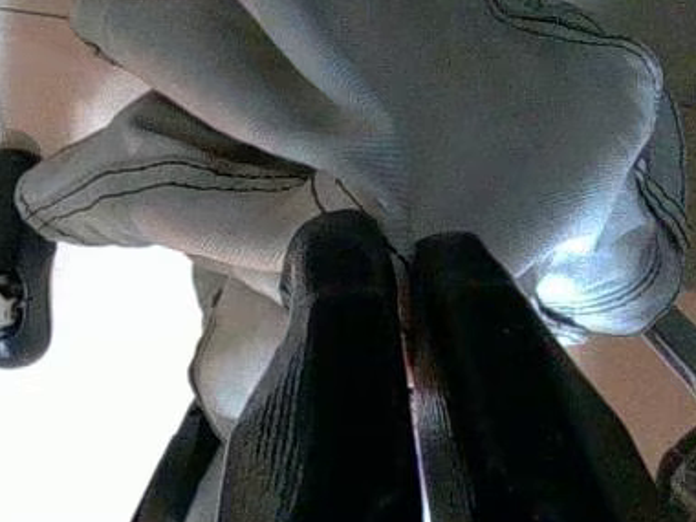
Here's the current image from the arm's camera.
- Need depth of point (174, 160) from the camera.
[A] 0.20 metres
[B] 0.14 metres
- B
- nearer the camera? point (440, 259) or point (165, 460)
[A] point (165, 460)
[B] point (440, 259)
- B
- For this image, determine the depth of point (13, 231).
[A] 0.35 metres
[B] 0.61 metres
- B
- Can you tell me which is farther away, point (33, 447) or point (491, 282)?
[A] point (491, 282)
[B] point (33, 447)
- B
